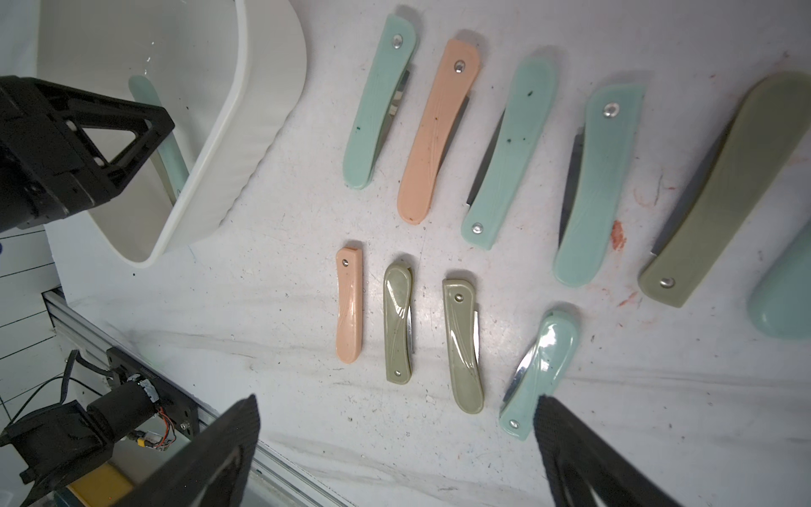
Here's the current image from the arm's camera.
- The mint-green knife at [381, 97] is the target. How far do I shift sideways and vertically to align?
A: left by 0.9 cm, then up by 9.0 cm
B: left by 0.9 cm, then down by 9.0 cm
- A
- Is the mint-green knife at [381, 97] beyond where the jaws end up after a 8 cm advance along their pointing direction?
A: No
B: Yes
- B
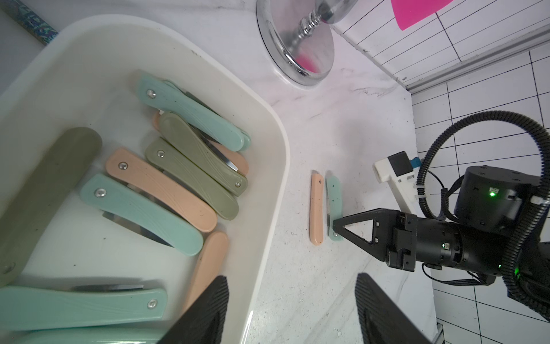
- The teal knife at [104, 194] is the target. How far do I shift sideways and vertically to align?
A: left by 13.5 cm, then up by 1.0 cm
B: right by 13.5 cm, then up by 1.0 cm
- A
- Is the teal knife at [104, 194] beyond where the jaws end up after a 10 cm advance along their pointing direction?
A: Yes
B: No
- B
